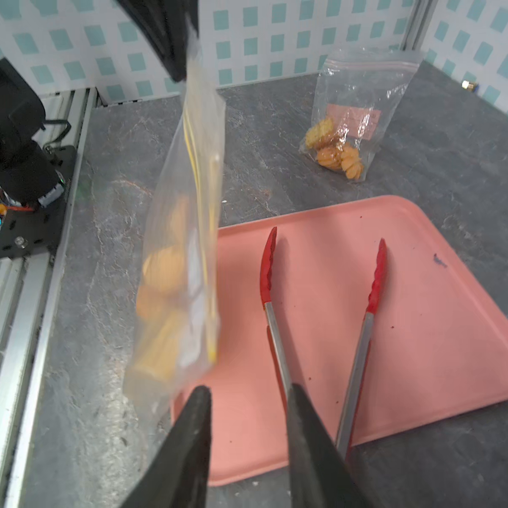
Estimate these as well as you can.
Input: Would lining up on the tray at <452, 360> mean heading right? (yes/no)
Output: Yes
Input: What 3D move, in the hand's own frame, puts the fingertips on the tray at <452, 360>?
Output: 17.6 cm right, 10.8 cm down and 12.1 cm forward
